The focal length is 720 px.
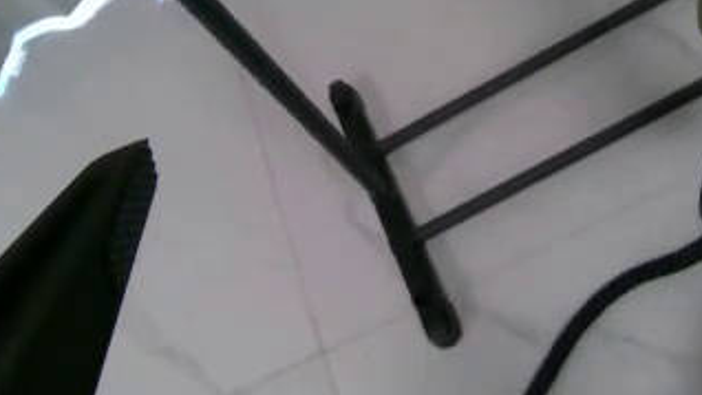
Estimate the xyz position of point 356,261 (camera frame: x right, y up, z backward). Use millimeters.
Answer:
(7, -80, -915)

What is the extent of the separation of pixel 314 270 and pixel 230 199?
0.612 feet

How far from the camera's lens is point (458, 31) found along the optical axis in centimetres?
100.3

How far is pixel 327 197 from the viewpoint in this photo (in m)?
0.972

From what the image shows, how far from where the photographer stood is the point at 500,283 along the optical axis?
0.829m

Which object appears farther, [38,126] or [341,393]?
[38,126]

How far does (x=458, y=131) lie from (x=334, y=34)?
0.281 m

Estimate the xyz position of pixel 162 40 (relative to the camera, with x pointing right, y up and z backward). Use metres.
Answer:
(-0.325, 0.271, -1.237)

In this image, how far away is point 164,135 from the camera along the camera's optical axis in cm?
114.2

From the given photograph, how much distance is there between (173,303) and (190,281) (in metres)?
0.038

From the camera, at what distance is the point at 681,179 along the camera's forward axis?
79.4 cm

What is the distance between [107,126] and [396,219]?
22.95 inches

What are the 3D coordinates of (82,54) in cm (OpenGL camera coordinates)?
(-48.5, 26.1, -130.3)

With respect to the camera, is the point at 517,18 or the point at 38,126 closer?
the point at 517,18

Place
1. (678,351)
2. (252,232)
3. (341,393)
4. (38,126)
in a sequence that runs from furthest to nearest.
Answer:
(38,126), (252,232), (341,393), (678,351)

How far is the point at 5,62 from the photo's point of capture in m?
1.364

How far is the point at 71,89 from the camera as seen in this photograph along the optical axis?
1.278 metres

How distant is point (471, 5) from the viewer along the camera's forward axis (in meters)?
1.010

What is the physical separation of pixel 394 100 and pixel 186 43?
41.9 centimetres

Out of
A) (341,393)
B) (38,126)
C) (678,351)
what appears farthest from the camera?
(38,126)

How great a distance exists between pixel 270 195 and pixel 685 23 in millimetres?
585

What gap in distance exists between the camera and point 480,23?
0.992 metres

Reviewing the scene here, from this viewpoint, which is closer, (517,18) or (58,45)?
(517,18)
